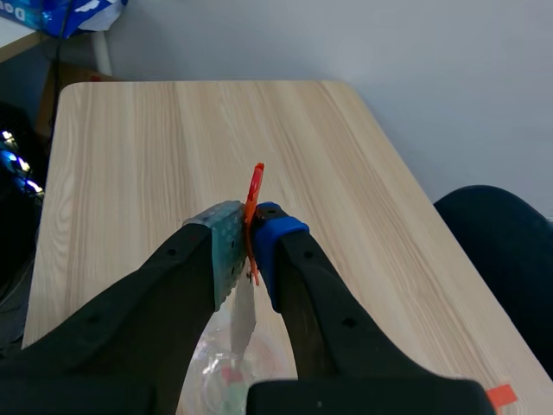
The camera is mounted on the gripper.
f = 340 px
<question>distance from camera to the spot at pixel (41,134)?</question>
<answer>approximately 99.9 cm</answer>
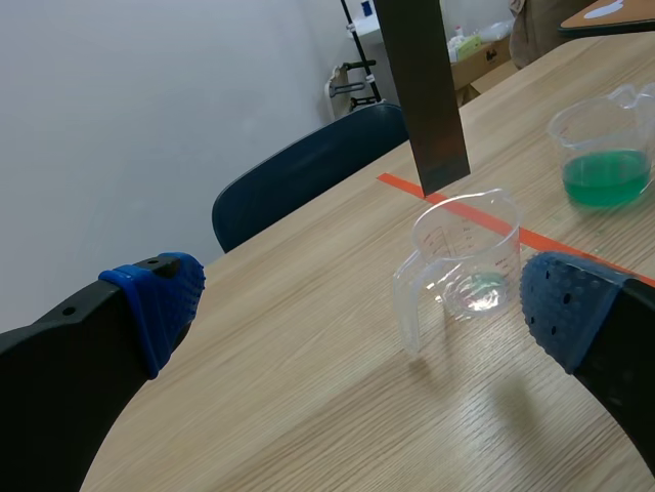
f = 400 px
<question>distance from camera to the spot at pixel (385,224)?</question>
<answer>approximately 55.6 cm</answer>
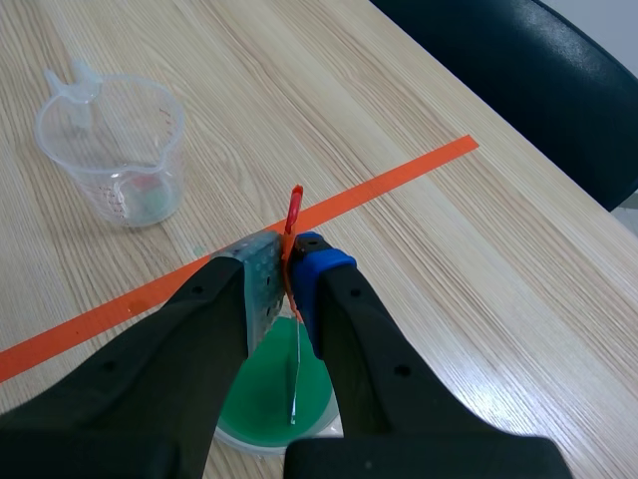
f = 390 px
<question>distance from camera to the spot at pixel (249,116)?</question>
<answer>approximately 40.6 cm</answer>
